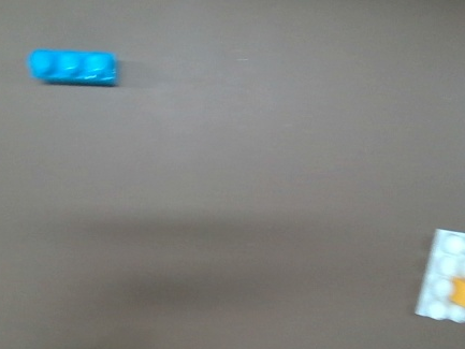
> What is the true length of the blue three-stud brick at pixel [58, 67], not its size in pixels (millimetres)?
100 mm
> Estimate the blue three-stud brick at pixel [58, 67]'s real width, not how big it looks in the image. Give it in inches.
1.5 in
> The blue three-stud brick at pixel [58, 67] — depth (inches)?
19.3 in
